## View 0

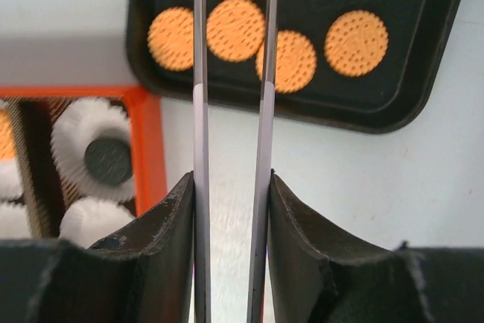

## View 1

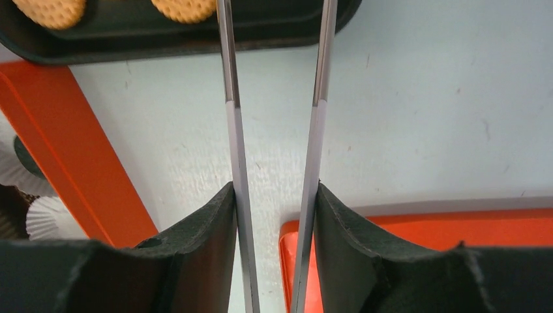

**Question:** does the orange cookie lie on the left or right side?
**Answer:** left

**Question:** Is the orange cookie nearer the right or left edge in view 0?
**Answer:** right

